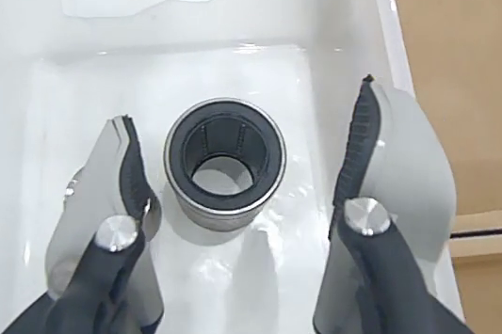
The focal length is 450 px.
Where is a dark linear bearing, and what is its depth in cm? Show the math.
Position in the image: (221, 127)
Opposite edges: (183, 209), (262, 111)
Size in pixels = sqrt((262 - 183)^2 + (209 - 111)^2) = 126 px
Physical size ≈ 5.4 cm
Distance = focal length * physical size / size in pixels = 450 * 5.4 / 126 = 19.3 cm
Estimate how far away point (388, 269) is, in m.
0.079
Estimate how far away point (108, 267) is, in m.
0.082
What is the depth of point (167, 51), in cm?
28.2
